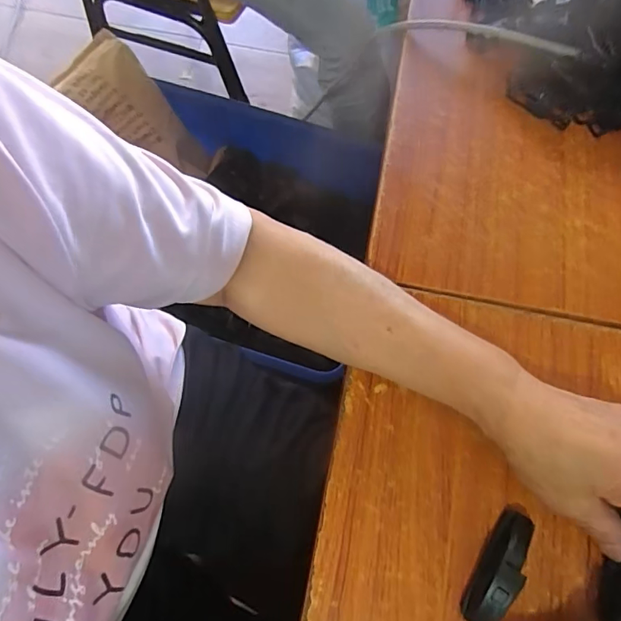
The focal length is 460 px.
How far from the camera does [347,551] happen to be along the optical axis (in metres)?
0.307

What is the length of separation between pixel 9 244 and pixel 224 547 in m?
0.326

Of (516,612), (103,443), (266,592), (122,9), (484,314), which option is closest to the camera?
(103,443)

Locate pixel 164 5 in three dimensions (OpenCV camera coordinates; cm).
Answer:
(-27.1, -56.7, 87.3)

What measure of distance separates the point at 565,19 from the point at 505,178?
167 mm

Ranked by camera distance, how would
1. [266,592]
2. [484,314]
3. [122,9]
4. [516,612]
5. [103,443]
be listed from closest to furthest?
1. [103,443]
2. [516,612]
3. [484,314]
4. [266,592]
5. [122,9]

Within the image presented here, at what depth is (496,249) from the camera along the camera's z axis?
384 millimetres

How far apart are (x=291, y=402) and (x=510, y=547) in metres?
0.224

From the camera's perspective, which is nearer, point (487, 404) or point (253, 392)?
point (487, 404)

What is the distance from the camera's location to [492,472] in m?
0.319

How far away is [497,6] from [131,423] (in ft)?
1.654

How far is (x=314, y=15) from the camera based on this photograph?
72.5 cm

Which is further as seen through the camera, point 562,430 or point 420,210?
point 420,210

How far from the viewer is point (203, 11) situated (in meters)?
0.862

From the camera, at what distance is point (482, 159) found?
0.414 m

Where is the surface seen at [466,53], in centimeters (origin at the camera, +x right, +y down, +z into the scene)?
(15.0, -24.6, 44.8)

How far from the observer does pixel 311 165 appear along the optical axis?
834 millimetres

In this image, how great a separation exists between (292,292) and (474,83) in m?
0.286

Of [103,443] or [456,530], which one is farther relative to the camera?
[456,530]

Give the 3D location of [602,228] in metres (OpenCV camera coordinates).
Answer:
(0.250, -0.069, 0.396)

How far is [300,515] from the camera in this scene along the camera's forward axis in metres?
0.412

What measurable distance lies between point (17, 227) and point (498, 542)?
327mm

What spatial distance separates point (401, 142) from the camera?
419mm
